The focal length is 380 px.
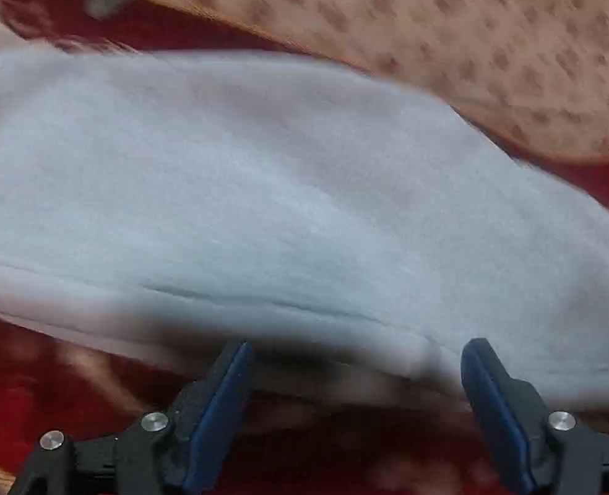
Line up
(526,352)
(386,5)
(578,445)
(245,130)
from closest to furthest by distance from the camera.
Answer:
(578,445) < (526,352) < (245,130) < (386,5)

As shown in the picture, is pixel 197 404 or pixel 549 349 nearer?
pixel 197 404

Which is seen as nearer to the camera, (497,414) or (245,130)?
(497,414)

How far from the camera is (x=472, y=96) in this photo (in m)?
0.47

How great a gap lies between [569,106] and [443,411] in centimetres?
56.8

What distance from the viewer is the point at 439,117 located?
0.857 feet

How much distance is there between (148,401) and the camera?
0.488ft

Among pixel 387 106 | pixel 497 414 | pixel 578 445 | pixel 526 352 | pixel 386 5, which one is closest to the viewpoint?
pixel 578 445

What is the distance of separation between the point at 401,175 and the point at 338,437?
156 millimetres

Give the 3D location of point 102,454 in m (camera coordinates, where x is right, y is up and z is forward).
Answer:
(-0.049, -0.047, 0.070)

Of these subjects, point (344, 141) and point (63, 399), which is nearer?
point (63, 399)

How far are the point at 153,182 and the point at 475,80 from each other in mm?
473

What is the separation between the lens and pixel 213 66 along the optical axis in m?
0.23

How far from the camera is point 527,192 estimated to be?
0.781 feet

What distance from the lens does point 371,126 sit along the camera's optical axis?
0.24m

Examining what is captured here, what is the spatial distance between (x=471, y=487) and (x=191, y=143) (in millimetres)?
246

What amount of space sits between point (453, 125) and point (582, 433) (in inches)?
9.75

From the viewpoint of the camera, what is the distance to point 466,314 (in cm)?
18.4

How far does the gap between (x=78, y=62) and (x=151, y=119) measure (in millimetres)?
88

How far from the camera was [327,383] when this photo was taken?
158 millimetres

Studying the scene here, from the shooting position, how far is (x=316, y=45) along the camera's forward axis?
0.44 m

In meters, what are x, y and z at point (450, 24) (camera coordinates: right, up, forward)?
(0.194, 0.315, 0.437)

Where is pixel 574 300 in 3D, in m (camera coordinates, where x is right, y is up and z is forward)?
(0.167, -0.034, 0.192)
